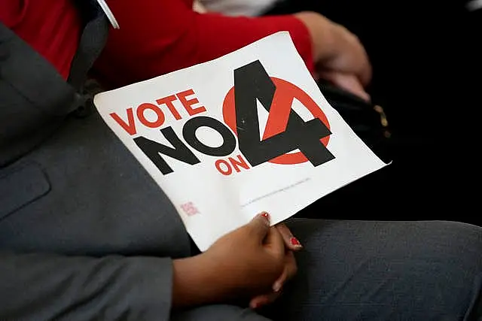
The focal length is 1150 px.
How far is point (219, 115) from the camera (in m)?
1.35
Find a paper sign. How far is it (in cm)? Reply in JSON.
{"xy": [239, 138], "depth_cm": 134.1}
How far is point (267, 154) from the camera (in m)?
1.34
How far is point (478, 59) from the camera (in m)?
1.81
